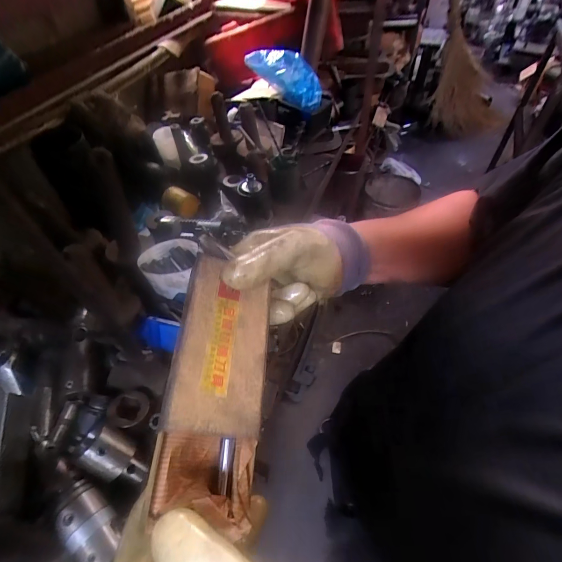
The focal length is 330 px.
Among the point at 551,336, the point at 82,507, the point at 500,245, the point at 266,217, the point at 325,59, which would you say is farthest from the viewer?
the point at 325,59

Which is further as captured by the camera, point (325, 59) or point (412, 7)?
point (412, 7)

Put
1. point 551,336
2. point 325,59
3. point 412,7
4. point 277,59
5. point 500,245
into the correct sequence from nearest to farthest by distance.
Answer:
point 551,336 < point 500,245 < point 277,59 < point 325,59 < point 412,7

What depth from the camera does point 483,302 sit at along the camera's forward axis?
0.246m

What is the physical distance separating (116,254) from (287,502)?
1119mm

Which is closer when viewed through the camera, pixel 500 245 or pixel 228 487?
pixel 228 487

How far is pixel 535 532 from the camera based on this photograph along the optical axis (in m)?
0.167

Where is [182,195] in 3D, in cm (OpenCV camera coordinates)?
(-25.7, -22.2, 85.0)

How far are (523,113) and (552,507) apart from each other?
2.387 metres

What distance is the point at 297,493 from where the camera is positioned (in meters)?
1.248

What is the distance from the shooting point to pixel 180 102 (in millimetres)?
1052

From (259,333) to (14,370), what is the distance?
0.528 m

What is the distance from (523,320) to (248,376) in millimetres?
183

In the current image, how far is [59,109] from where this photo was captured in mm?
762

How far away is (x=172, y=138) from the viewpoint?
83.7 cm

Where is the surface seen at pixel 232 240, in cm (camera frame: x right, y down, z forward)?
(-10.0, -8.4, 67.0)

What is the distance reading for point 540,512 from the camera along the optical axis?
16.6 cm

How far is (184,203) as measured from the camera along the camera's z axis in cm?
85.7

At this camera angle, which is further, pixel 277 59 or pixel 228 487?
pixel 277 59

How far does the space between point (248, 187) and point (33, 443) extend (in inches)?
23.28

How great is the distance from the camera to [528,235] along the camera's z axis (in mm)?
232

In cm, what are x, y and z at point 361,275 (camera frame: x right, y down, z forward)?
(8.0, -0.5, 32.5)

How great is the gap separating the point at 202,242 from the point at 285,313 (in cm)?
8.9
